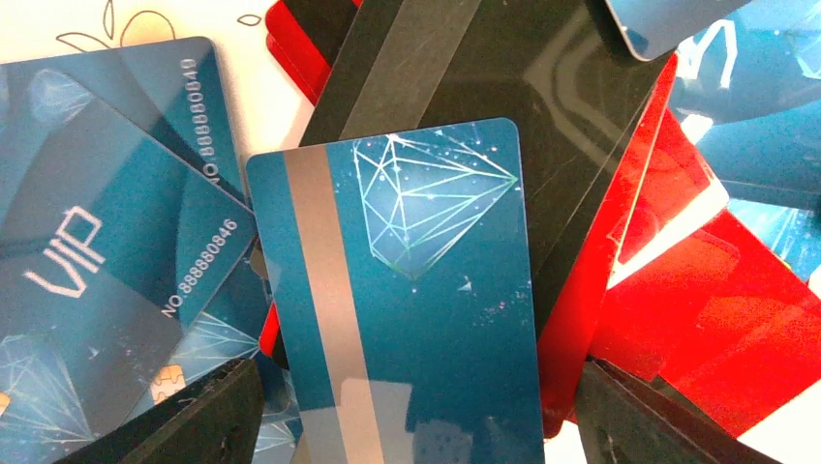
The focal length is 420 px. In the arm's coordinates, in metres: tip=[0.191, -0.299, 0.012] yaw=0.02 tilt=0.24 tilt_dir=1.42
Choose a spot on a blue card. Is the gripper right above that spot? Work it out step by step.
Blue card: at (425, 280)
Spot straight below the gripper: (420, 382)
Offset right in the image ≈ 0.002 m
Offset up in the image ≈ 0.027 m
Image right, in the arm's axes = (cos(yaw), sin(yaw)) = (cos(0.02), sin(0.02)) = (1.000, 0.020)
Image up, in the arm's axes = (-sin(yaw), cos(yaw)) = (-0.020, 1.000)
Move = offset right · image right + offset up · image up = 0.002 · (1.000, 0.020) + 0.027 · (-0.020, 1.000) = (0.001, 0.027) m
Target = tip + move = (0.191, -0.299) + (0.001, 0.027) = (0.192, -0.272) m
Distance to move = √(0.001² + 0.027²) = 0.027 m
Lined up (within 0.02 m)? 0.027 ≥ 0.02, so no
